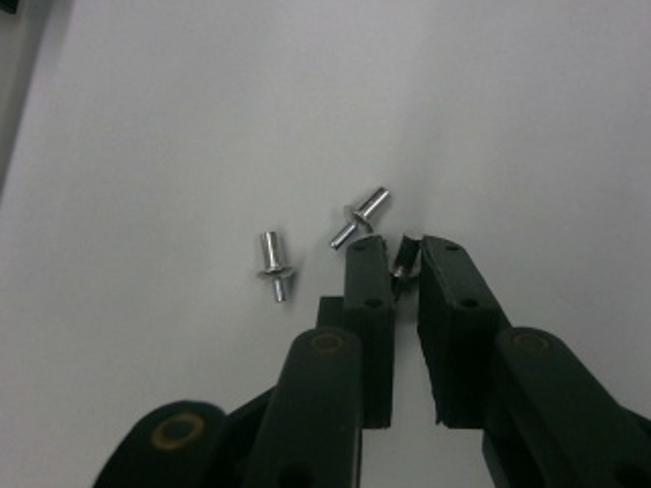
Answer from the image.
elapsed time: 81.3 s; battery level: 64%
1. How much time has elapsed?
The elapsed time is 81.3 s.
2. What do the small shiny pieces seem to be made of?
Silvery metal
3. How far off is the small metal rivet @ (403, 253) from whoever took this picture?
Approximately 10.3cm.
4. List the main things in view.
Gripper fingers, small rivets, pale surface
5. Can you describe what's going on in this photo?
A dark two-fingered gripper reaches in from the bottom over a plain, pale surface. A few small, shiny pieces with flanged collars lie near its fingertips, and one of them is between the fingers.
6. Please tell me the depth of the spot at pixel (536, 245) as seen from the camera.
I'd estimate 10.9cm.
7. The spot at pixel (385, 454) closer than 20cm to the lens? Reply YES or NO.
YES
